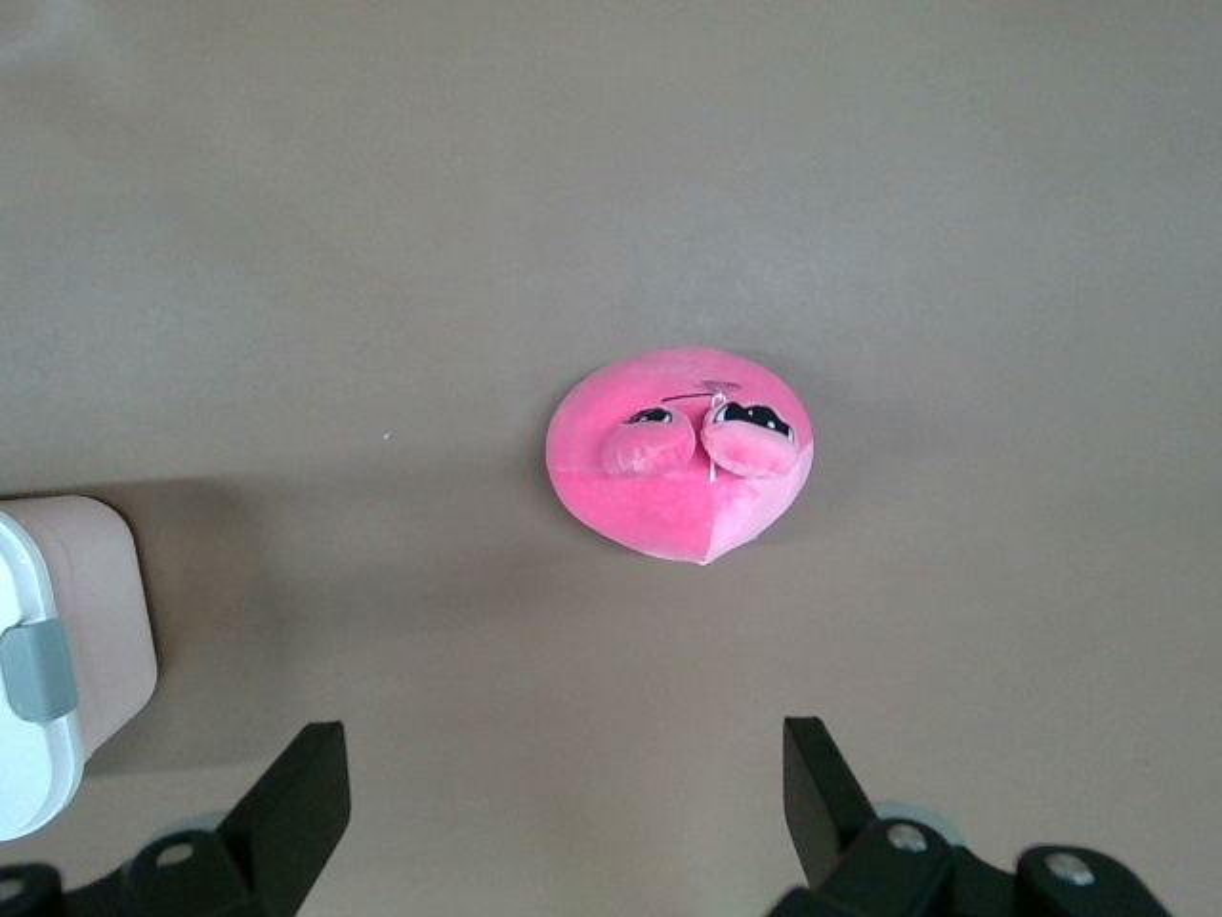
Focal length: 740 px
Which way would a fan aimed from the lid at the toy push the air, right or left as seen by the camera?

right

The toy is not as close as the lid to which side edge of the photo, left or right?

left

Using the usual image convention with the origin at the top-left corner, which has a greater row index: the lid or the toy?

the lid

